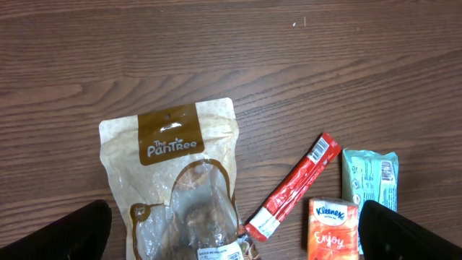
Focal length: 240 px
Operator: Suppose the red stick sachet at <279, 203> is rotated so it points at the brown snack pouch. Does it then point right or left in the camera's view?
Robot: left
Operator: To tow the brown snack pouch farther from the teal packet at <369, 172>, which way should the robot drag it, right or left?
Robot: left
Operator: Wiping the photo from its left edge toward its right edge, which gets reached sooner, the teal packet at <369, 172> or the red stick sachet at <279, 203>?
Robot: the red stick sachet
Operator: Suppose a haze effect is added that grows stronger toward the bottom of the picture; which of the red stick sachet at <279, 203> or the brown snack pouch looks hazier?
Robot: the red stick sachet
